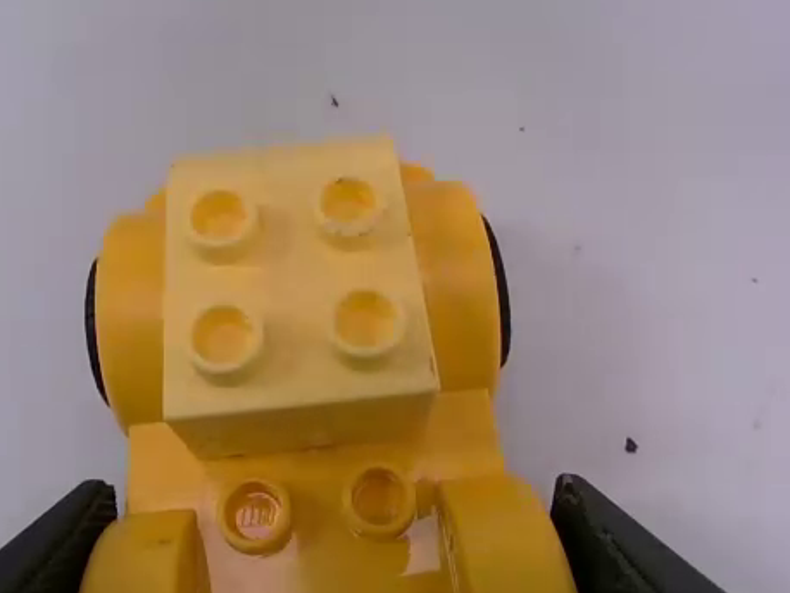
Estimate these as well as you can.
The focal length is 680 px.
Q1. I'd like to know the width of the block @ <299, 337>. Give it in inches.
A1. 1.2

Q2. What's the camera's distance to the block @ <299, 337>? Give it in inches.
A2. 3.0

